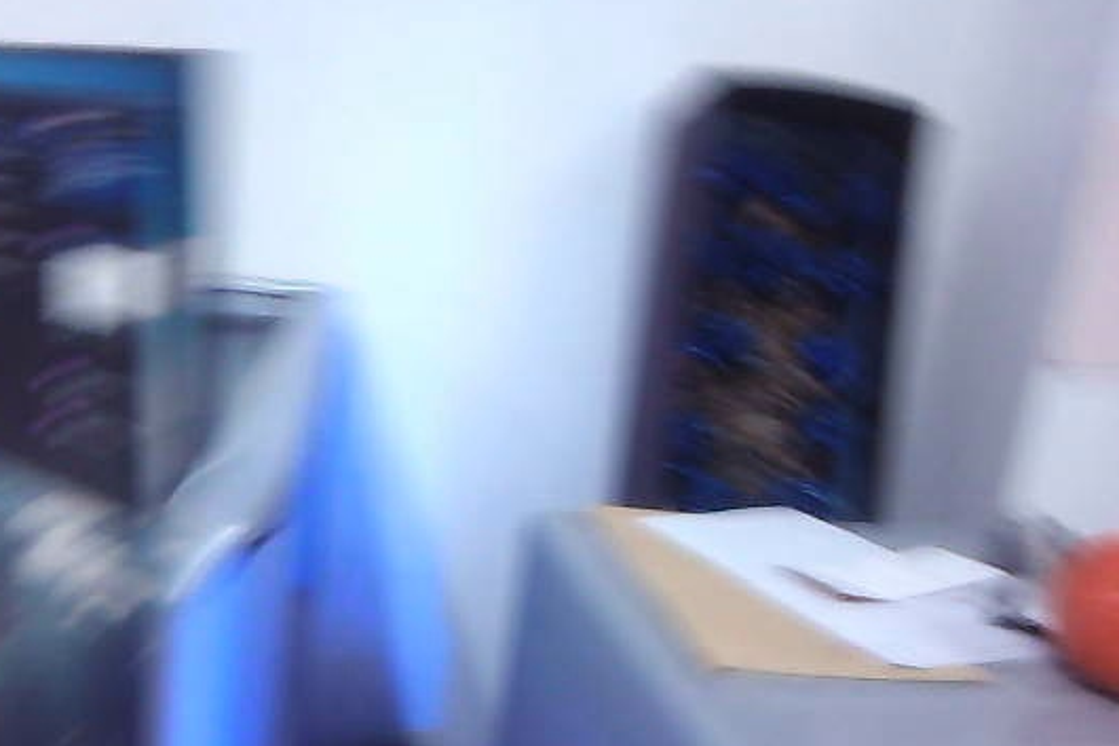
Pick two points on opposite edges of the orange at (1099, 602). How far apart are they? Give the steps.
Real span: about 6.8 cm
Edges: (1099, 537), (1099, 687)
Span in pixels = 687 - 537 = 150 px
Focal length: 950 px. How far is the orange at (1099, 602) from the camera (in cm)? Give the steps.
Distance = focal length * real span / span in pixels = 950 * 6.8 / 150 = 43.1 cm
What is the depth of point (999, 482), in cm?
83.9
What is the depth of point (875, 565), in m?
0.588
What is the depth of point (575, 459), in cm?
97.8
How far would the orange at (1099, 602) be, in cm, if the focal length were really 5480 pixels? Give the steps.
Distance = focal length * real span / span in pixels = 5480 * 6.8 / 150 = 248.4 cm
